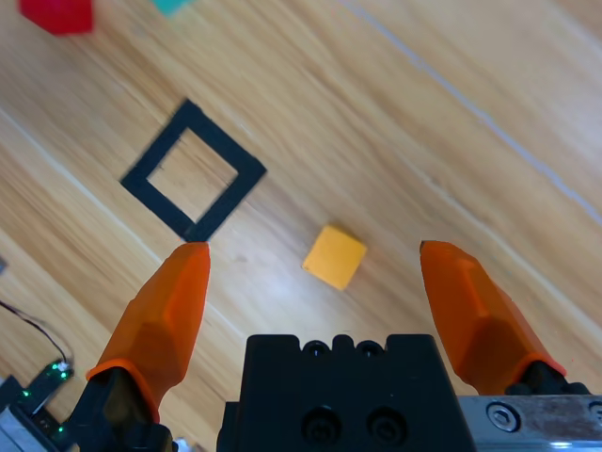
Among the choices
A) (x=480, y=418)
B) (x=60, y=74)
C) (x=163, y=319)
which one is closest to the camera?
(x=480, y=418)

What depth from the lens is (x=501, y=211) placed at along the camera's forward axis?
31.3 centimetres

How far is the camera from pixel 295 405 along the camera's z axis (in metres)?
0.068

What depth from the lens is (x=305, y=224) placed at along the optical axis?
0.332 meters

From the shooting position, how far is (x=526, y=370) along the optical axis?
0.298 ft

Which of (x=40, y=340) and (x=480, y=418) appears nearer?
(x=480, y=418)

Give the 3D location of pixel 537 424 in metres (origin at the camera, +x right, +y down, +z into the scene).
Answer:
(0.047, 0.038, 0.072)

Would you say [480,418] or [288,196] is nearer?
[480,418]

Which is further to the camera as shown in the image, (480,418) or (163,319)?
(163,319)

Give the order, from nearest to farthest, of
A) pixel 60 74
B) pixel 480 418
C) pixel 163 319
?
pixel 480 418
pixel 163 319
pixel 60 74

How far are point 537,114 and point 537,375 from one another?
0.957ft

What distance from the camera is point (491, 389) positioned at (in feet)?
0.335

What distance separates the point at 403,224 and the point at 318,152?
0.099 metres

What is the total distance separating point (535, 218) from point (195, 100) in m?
0.317

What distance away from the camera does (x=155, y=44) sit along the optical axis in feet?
1.109

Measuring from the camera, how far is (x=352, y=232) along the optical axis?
32.8 cm

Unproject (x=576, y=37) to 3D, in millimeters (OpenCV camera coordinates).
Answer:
(225, -160, 298)

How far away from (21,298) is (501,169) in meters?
0.472

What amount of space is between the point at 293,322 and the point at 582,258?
0.832 ft

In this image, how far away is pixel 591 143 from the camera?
11.87 inches

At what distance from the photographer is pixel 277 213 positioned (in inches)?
13.18

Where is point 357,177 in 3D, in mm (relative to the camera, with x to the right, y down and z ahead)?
(50, -49, 325)

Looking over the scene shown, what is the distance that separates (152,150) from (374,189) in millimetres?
208
